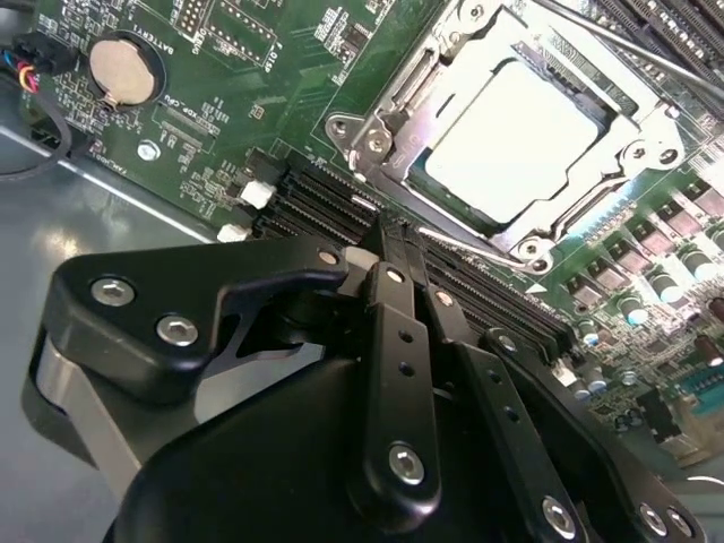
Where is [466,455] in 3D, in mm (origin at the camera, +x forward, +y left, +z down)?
(78, -19, 33)

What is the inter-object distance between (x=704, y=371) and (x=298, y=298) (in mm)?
201

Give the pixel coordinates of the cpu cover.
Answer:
(379,126)

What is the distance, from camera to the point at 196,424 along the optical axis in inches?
2.71

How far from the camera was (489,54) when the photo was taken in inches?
4.99

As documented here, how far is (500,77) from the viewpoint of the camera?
12.9 cm

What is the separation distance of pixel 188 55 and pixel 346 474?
13.4 centimetres

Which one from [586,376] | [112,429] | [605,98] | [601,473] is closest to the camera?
[112,429]

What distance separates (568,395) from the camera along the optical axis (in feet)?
0.342

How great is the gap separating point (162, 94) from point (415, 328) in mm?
117

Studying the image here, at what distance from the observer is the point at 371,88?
0.465ft

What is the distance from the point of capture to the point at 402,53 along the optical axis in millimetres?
135

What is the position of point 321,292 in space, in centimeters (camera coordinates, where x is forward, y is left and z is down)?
(10.7, 0.9, 0.5)

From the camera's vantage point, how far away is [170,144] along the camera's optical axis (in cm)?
15.8

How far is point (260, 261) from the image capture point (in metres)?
0.096

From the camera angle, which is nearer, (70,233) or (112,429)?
(112,429)

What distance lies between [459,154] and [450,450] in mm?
97

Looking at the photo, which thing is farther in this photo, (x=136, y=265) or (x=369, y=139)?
(x=369, y=139)
